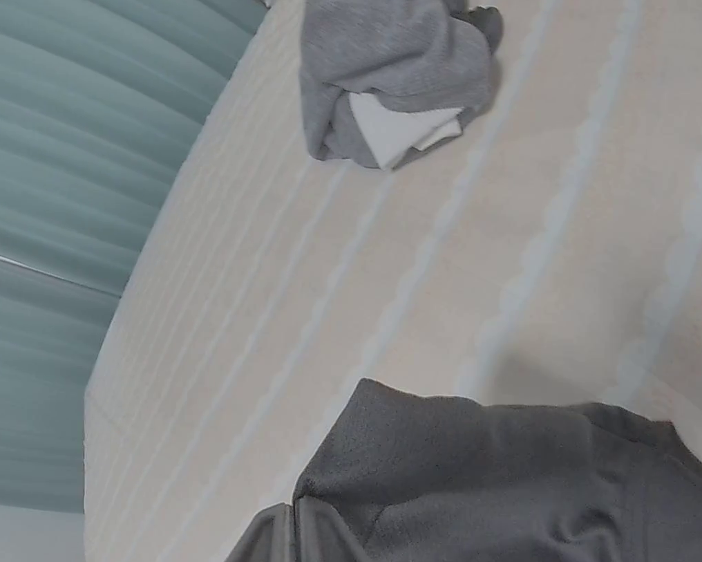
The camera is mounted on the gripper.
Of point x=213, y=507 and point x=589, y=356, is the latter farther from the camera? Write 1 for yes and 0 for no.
0
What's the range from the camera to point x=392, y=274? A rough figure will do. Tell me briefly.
About 282 mm from the camera.
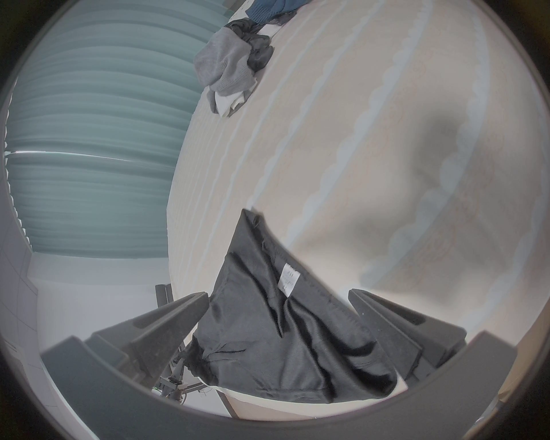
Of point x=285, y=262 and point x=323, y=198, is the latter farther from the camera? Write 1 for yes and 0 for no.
0
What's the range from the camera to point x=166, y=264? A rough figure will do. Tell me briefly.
About 2091 mm from the camera.
